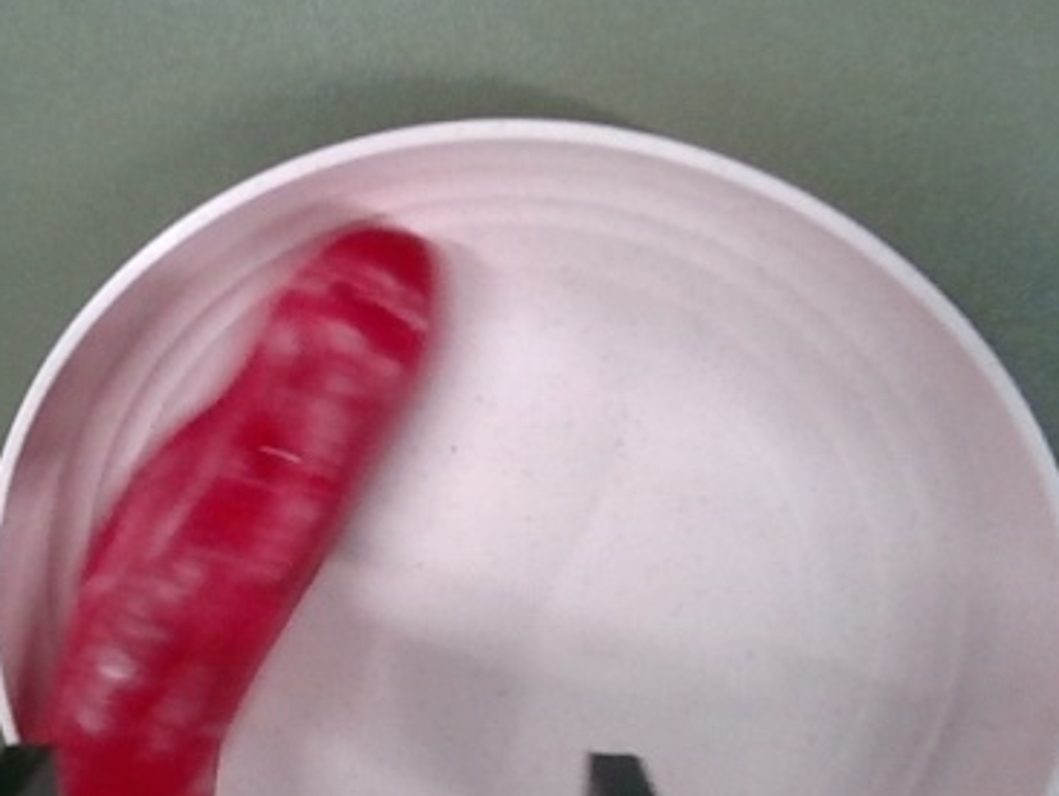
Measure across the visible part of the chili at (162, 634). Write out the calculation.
Real span ≈ 3.6 cm
Endpoints: (79, 597), (253, 676)
Span in the image = sqrt((253 - 79)^2 + (676 - 597)^2) = 191 px
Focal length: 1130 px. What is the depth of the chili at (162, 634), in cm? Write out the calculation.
Depth = focal length * real span / span in the image = 1130 * 3.6 / 191 = 21.3 cm
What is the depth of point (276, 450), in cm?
19.7
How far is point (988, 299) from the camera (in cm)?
20.0
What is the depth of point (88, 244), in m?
0.219
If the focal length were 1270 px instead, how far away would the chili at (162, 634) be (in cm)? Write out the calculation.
Depth = focal length * real span / span in the image = 1270 * 3.6 / 191 = 23.9 cm
